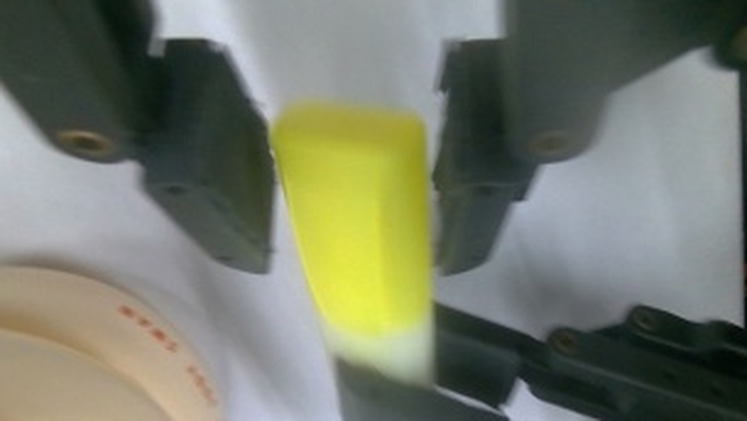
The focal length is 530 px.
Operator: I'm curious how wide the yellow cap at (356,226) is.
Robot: 22 mm
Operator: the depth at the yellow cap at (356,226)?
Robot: 82 mm
